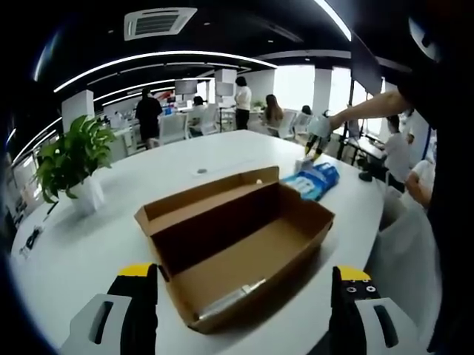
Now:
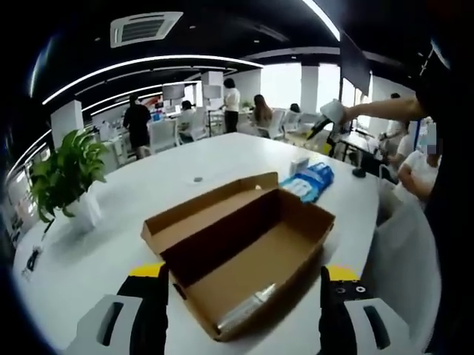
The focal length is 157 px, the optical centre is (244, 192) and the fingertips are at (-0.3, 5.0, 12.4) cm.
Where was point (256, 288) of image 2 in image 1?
[246, 280]
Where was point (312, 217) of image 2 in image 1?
[312, 214]
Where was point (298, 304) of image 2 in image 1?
[291, 300]
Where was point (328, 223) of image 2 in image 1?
[327, 221]
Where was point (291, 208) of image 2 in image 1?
[291, 204]
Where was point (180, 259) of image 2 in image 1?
[172, 245]
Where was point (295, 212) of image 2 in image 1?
[295, 208]
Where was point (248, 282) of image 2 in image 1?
[238, 274]
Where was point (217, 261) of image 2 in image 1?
[210, 251]
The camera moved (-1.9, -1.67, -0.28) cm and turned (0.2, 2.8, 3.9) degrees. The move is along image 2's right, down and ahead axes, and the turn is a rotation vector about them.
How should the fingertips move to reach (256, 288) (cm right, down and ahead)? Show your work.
Match in image 1: (246, 280)
Lens distortion: large, but it mostly cancels out here
Corrected for the turn = (246, 280) rotated by (-0.2, -2.8, -3.9) degrees = (244, 281)
Parallax in x = 244 - 256 = -12 px
Pixels from centre = 244 - 244 = 0 px
Depth = (focal length * move right - pixels from centre * move ahead) / parallax = (157 * (-1.9) - 0 * (-0.28)) / (-12) = (-298.3 - 0) / (-12) = -298.3 / (-12) = 24.9 cm
Right of the camera ~ 2.2 cm
Down from the camera ~ 17.6 cm
Offset = (right, down, depth) - fingertips = (2.2, 17.6, 24.9) - (-0.3, 5.0, 12.4) = (2.5, 12.6, 12.5) cm
Between the fingers? no
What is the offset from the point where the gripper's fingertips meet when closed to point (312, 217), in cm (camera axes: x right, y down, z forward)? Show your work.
Match in image 1: (312, 214)
Lens distortion: small
Corrected for the turn = (312, 214) rotated by (-0.2, -2.8, -3.9) degrees = (304, 210)
Parallax in x = 304 - 312 = -8 px, too small to triangulate
Depth by eye ~ 32.1 cm
Right of the camera ~ 15.0 cm
Down from the camera ~ 5.5 cm
Offset = (right, down, depth) - fingertips = (15.0, 5.5, 32.1) - (-0.3, 5.0, 12.4) = (15.3, 0.5, 19.7) cm
Between the fingers? no
